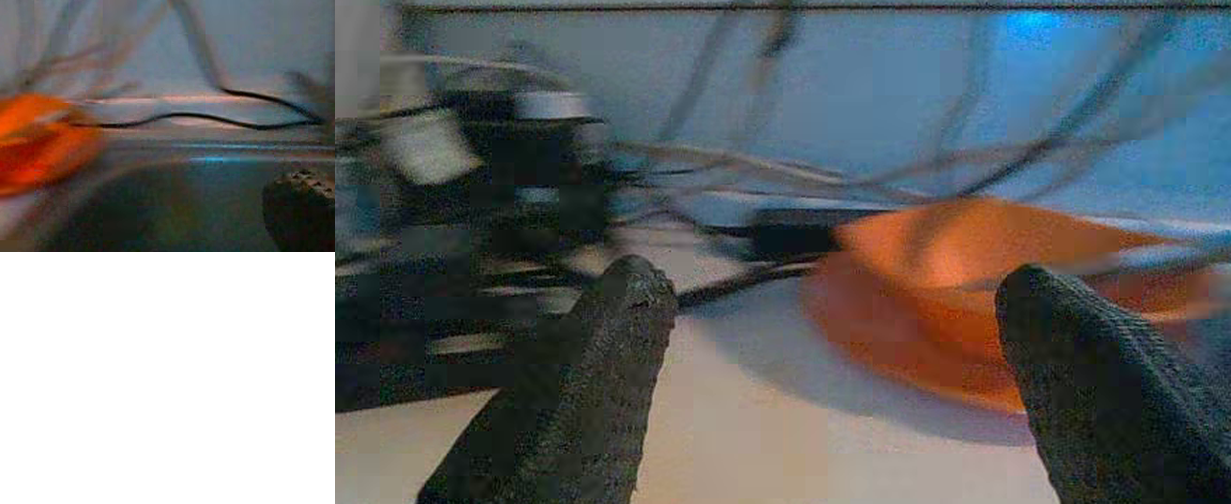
What is the direct line distance between the spot at (254, 67) and the spot at (71, 166)?
A) 67.5cm B) 23.6cm C) 39.9cm
-> B) 23.6cm
Give me the depth of the spot at (109, 98).
A) 100.6cm B) 56.3cm
-> B) 56.3cm
Assess if the spot at (316, 235) is at a larger distance from the camera than the spot at (48, 224).
A) Yes B) No
-> B) No
Camera distance of the spot at (71, 166)?
A) 87.0cm B) 60.2cm C) 41.6cm
-> C) 41.6cm
What's the distance from my viewpoint to the spot at (211, 15)?
A) 24.0cm B) 49.5cm
-> B) 49.5cm
